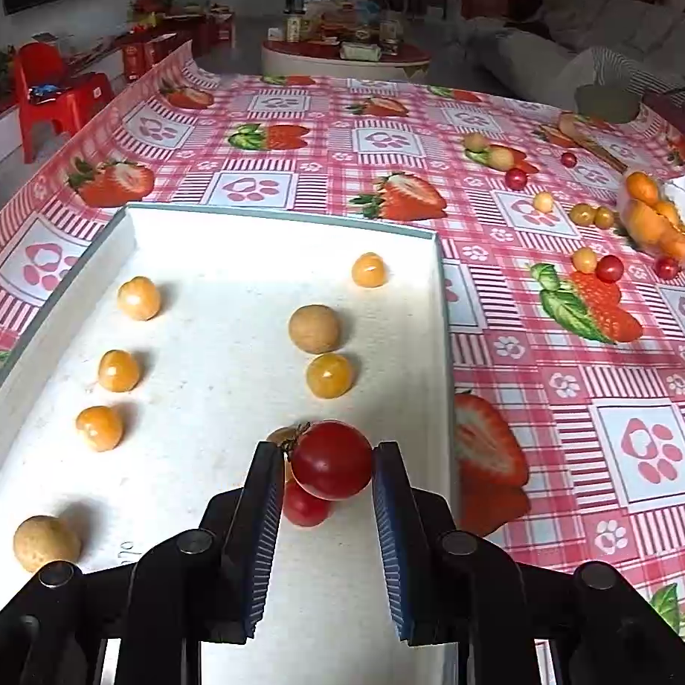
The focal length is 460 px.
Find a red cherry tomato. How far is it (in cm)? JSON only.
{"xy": [329, 458], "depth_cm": 11.5}
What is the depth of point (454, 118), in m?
0.540
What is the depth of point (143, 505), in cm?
17.6
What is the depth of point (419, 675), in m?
0.135
